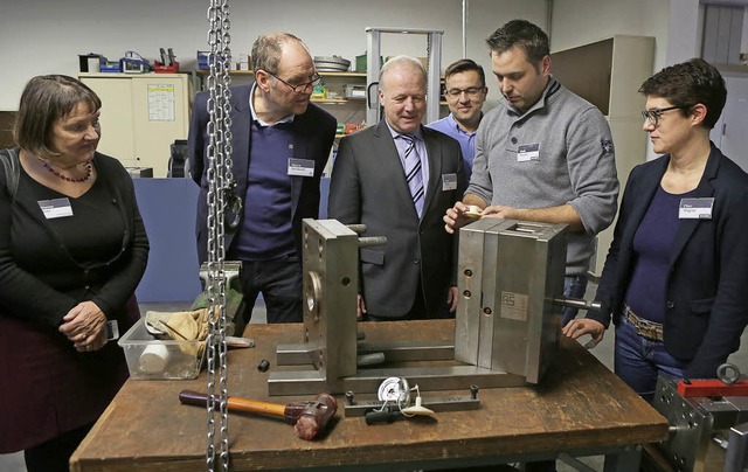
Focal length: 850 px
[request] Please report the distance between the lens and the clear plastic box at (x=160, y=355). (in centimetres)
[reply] 193.7 centimetres
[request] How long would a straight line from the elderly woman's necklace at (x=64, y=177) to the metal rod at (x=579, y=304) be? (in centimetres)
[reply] 146.2 centimetres
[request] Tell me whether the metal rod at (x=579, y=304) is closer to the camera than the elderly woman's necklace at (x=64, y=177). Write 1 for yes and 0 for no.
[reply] 1
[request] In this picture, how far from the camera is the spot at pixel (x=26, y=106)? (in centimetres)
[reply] 232.5 centimetres
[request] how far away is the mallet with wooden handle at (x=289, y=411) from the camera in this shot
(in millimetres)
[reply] 1747 millimetres
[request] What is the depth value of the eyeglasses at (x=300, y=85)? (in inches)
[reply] 108.9 inches
